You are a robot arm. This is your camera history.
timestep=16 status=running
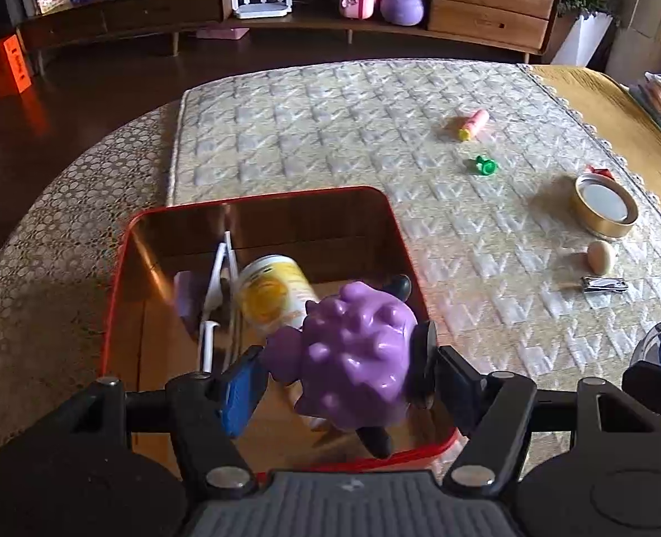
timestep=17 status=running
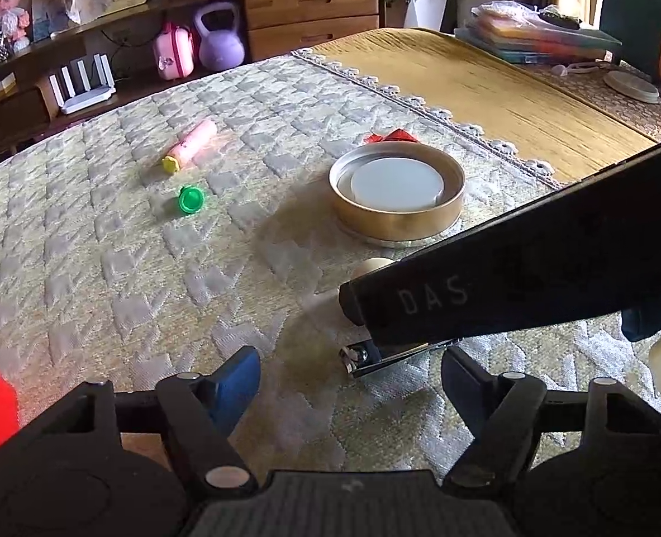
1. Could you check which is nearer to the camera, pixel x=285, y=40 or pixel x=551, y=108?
Comparing pixel x=285, y=40 and pixel x=551, y=108, the smaller distance from the camera belongs to pixel x=551, y=108.
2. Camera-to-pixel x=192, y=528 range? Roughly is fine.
In camera coordinates, pixel x=192, y=528 has a depth of 5cm.
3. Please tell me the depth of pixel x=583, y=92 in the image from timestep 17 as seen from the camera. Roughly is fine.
The z-distance from the camera to pixel x=583, y=92 in the image from timestep 17 is 38cm.
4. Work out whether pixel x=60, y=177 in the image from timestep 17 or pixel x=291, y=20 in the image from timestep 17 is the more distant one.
Of the two, pixel x=60, y=177 in the image from timestep 17 and pixel x=291, y=20 in the image from timestep 17, the farther is pixel x=291, y=20 in the image from timestep 17.
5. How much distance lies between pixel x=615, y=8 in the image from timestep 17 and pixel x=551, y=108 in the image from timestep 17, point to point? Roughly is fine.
Measured point to point, pixel x=615, y=8 in the image from timestep 17 and pixel x=551, y=108 in the image from timestep 17 are 30cm apart.
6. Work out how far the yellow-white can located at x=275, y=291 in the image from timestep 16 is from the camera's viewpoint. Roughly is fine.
The depth of the yellow-white can located at x=275, y=291 in the image from timestep 16 is 24cm.
